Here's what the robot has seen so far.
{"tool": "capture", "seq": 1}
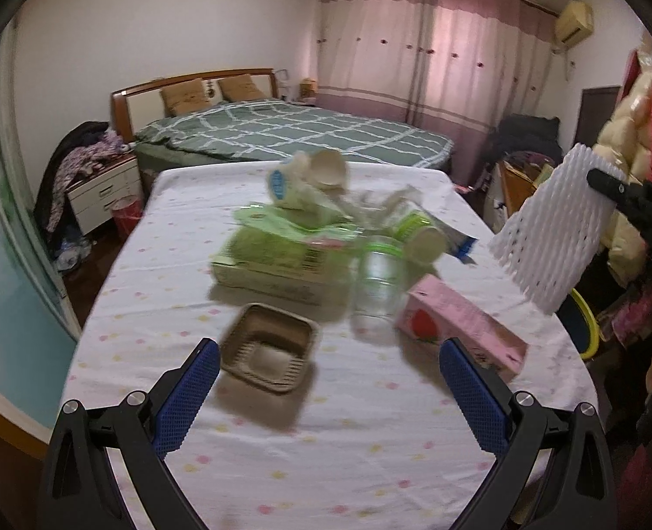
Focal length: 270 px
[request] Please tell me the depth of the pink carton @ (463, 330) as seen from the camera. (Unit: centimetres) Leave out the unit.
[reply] 19.0
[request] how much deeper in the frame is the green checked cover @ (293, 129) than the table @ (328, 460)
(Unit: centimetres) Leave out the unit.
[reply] 149.3
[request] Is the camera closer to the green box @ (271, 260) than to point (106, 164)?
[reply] Yep
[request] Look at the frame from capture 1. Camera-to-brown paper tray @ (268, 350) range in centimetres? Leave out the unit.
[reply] 22.0
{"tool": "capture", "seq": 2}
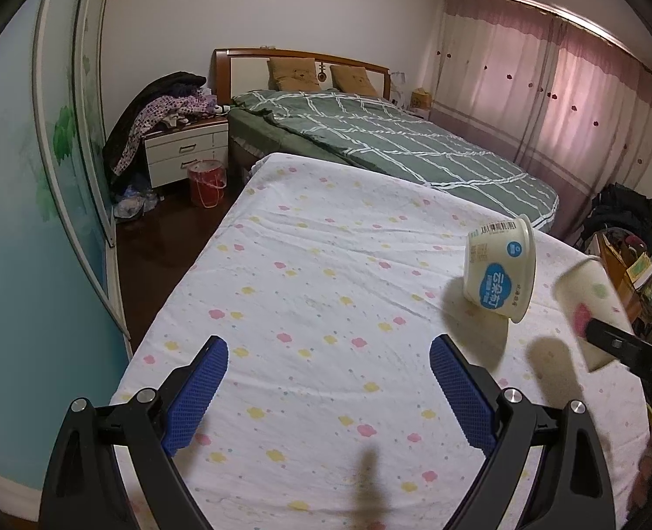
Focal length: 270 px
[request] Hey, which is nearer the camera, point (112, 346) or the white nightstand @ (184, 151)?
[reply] point (112, 346)
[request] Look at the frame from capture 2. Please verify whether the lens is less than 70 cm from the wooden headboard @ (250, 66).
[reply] Nope
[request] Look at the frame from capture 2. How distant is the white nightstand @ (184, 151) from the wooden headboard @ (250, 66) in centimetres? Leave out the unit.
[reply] 87.5
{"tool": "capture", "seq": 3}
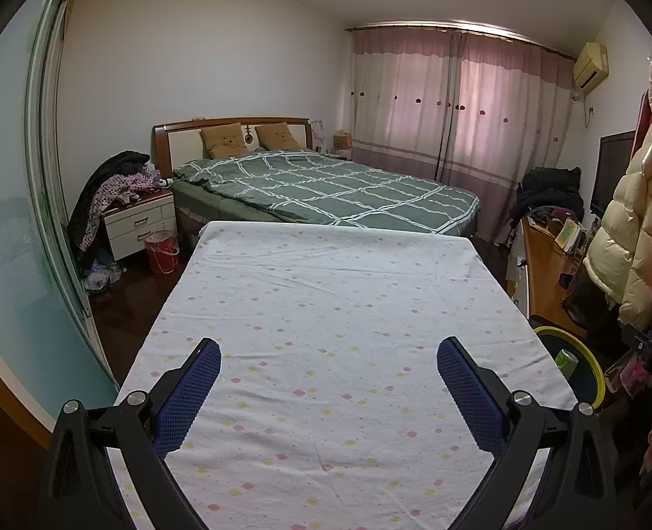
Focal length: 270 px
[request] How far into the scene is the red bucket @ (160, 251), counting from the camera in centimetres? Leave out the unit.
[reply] 158.6
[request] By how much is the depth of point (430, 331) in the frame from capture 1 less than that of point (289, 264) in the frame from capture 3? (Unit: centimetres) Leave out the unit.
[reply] 26.0
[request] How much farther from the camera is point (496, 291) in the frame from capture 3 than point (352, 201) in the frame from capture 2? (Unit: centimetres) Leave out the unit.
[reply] 14.8
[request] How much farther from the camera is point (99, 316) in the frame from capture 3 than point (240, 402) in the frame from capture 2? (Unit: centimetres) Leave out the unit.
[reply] 107.4
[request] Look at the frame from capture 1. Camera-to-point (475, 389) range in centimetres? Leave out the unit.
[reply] 7.6
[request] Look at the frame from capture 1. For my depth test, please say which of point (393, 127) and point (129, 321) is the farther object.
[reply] point (393, 127)
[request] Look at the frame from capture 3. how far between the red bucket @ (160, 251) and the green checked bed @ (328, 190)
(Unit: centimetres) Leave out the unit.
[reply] 120.6
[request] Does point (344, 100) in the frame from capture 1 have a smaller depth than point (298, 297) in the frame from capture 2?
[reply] Nope
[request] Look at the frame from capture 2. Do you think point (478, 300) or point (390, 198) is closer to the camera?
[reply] point (478, 300)
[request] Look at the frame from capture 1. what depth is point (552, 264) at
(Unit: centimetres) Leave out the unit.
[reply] 15.5
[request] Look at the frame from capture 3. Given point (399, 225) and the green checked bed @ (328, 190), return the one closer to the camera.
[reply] point (399, 225)
